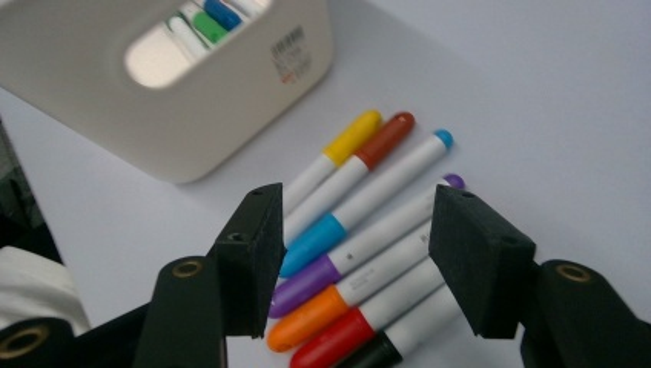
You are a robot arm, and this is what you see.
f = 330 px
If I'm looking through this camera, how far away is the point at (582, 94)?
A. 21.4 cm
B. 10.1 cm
A.
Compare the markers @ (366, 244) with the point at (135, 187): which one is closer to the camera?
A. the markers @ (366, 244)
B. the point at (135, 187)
A.
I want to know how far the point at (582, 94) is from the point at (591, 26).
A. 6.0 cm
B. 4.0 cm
A.
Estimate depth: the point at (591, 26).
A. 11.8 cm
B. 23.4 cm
B.
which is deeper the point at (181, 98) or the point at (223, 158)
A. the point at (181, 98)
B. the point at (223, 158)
B.
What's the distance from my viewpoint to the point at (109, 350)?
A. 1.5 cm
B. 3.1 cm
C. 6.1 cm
C.
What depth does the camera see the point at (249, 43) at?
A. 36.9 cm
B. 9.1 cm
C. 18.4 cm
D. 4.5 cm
C.
